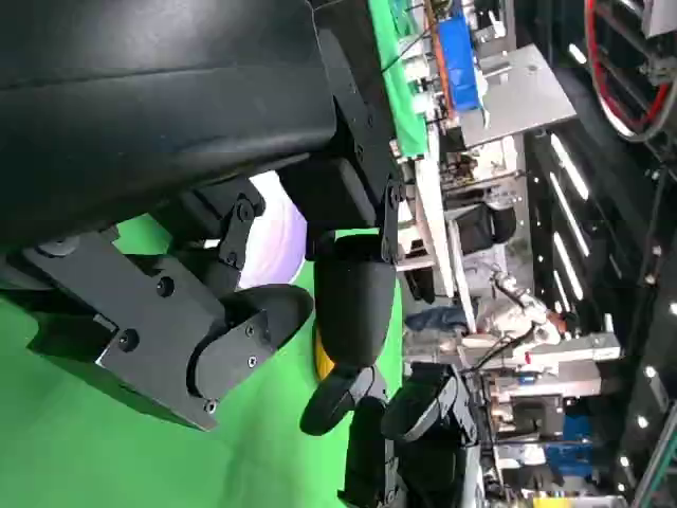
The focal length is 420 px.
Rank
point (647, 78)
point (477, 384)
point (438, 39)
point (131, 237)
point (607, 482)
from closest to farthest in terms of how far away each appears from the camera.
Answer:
point (131, 237) < point (438, 39) < point (477, 384) < point (647, 78) < point (607, 482)

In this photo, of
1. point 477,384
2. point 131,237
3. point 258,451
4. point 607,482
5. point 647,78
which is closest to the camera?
point 131,237

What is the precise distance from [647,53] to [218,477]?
5.53m

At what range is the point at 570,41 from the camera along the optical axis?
535.1 centimetres

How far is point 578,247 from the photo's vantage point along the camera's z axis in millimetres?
5635

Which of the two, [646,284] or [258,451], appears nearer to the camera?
[258,451]

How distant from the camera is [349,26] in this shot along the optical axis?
3.127 feet

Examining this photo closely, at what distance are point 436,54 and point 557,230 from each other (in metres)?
5.29

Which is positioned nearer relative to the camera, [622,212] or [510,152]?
[622,212]

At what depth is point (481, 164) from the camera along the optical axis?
5.66 metres

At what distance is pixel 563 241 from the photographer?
5.68m

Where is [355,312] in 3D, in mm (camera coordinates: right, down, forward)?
(4, 20, 143)

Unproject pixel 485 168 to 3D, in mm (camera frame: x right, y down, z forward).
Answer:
(1912, -1184, 5652)

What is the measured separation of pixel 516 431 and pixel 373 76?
2.97m

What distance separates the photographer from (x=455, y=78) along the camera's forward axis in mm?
1133

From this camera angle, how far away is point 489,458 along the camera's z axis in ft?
9.94

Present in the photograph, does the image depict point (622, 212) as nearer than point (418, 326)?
No

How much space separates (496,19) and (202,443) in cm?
667.6

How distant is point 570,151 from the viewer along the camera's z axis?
5570mm

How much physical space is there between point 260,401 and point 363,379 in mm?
104

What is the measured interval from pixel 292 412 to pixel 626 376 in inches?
251.69

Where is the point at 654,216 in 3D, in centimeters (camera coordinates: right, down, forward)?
(323.2, -41.0, 429.3)

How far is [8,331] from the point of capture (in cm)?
15.6
